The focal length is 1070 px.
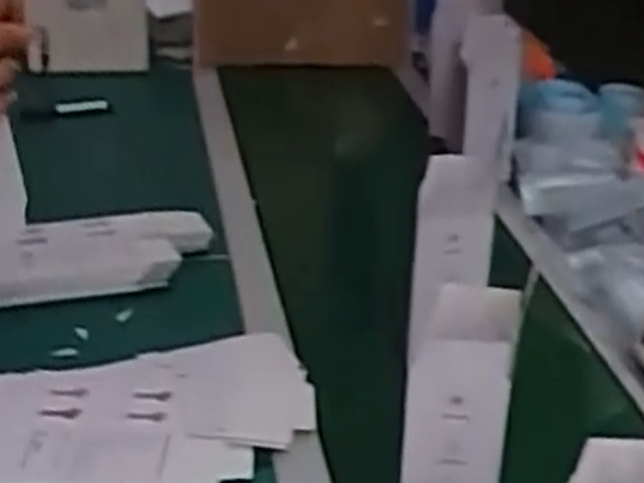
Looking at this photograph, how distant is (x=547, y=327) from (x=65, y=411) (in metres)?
0.523

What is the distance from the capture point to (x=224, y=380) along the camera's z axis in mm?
962

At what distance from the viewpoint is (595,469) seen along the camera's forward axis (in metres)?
0.615

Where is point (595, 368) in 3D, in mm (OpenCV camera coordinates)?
(296, 137, 1133)

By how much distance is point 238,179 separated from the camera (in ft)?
5.078

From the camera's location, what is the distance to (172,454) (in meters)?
0.866

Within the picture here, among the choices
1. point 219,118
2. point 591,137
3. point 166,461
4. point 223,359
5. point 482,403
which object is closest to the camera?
point 482,403

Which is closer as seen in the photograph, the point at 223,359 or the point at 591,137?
the point at 223,359

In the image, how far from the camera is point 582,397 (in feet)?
3.729

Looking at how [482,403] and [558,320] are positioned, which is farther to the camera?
[558,320]

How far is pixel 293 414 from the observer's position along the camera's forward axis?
3.038 ft

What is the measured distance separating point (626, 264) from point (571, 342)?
105 mm

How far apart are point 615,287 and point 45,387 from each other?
59.0 centimetres

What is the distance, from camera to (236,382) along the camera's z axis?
3.153ft

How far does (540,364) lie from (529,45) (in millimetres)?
617

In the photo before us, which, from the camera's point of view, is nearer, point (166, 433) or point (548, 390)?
point (166, 433)

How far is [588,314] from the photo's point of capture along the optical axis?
114.5cm

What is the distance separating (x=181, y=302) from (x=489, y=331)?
441mm

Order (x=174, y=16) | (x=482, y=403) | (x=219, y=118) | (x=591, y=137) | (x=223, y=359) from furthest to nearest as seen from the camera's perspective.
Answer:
(x=174, y=16) > (x=219, y=118) > (x=591, y=137) > (x=223, y=359) > (x=482, y=403)

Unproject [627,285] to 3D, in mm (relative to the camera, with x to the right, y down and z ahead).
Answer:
(326, 46, 1116)

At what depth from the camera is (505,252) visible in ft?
4.105

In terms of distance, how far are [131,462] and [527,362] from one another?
49.0 cm

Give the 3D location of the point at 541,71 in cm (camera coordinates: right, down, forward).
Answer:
(34.6, -26.9, 166.5)
